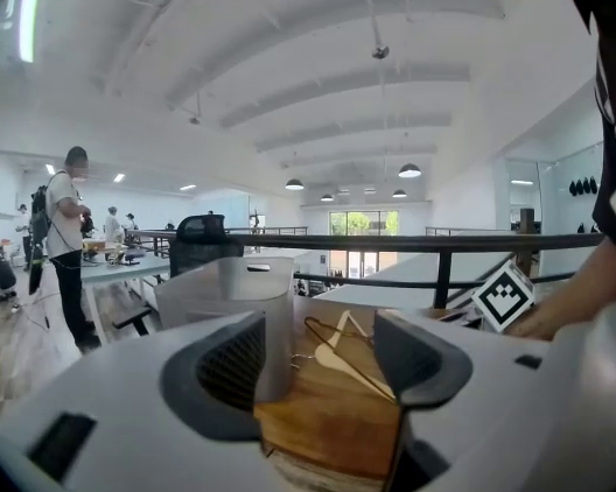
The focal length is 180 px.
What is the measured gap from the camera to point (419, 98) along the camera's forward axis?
238.2 cm

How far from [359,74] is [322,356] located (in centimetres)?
379.6

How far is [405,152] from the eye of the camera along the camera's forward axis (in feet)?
13.630

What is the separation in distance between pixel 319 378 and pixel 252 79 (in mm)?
3899

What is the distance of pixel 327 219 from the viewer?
5789 millimetres

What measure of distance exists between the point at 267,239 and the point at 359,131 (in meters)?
4.134

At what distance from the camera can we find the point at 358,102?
2.840 metres

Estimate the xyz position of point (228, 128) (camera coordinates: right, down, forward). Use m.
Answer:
(-2.066, -2.898, 3.679)

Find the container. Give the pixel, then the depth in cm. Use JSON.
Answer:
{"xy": [226, 287], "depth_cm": 56.6}

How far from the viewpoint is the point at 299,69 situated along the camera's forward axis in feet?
6.926

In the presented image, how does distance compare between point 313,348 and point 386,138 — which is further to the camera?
point 386,138

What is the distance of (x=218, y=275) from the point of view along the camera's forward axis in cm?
54.5

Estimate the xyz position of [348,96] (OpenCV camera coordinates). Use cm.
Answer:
(76.8, -295.9, 270.7)

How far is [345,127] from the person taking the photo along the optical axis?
378.5cm

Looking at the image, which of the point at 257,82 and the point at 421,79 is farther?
the point at 257,82

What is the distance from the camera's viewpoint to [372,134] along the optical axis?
12.487 feet

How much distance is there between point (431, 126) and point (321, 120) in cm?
266.7

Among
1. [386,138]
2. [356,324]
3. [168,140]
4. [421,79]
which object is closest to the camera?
[356,324]
